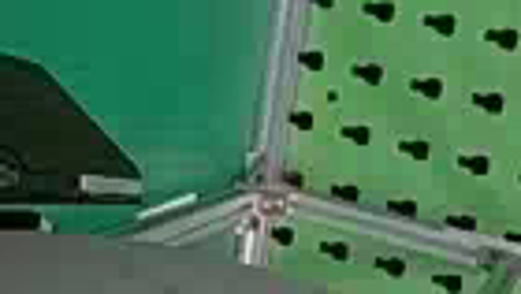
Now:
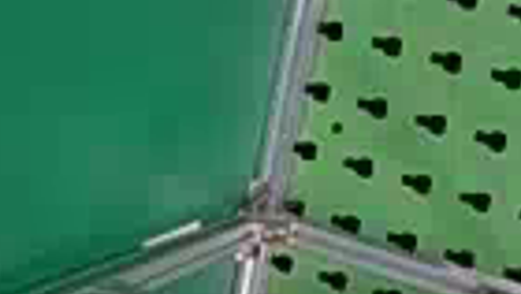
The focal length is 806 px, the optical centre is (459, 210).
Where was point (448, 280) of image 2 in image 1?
[449, 244]
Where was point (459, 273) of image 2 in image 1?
[460, 236]
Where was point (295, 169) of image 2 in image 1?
[292, 139]
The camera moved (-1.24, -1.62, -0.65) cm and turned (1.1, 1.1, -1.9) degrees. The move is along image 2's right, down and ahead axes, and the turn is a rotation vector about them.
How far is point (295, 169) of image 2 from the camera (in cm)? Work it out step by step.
Same point in image 1: (292, 139)
Lens distortion: small
Without the rotation = (292, 139) rotated by (-1.1, -1.1, 1.9) degrees = (278, 149)
Parallax in y = 149 − 169 = -20 px
Pixels from centre = 149 − 210 = -61 px
Depth = (focal length × move down − pixels from centre × move ahead) / parallax = (806 × (-1.62) − (-61) × (-0.65)) / (-20) = (-1305.72 − 39.65) / (-20) = -1345.37 / (-20) = 67.3 cm
